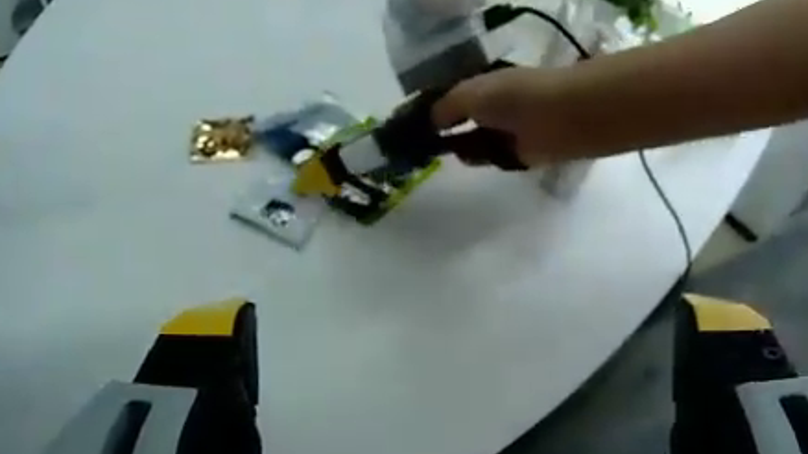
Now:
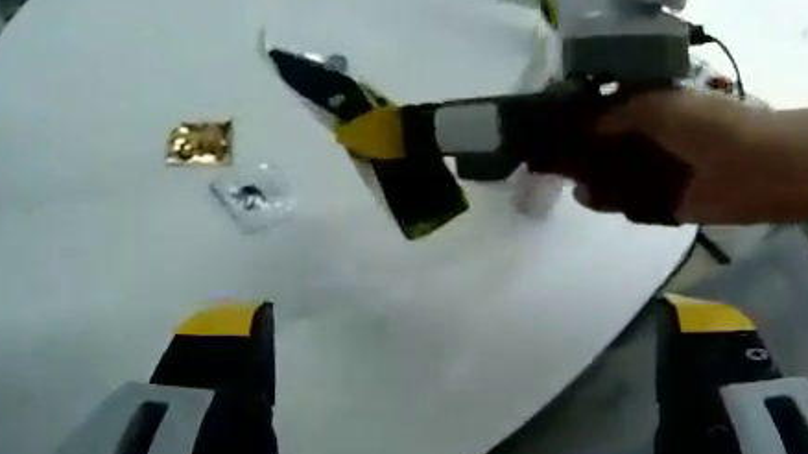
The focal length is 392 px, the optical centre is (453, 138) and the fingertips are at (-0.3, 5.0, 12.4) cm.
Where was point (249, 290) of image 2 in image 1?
[265, 288]
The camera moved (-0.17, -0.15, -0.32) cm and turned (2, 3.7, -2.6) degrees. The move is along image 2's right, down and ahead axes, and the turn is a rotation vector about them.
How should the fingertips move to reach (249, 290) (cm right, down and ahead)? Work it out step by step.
In image 1: (265, 288)
Lens distortion: too large to triangulate
Depth ≈ 21.6 cm
Right of the camera ≈ -13.3 cm
Down from the camera ≈ 9.9 cm
From the fingertips = (right, down, depth) - fingertips = (-13.3, 9.9, 21.6) - (-0.3, 5.0, 12.4) = (-13.0, 4.9, 9.2) cm
Between the fingers? no
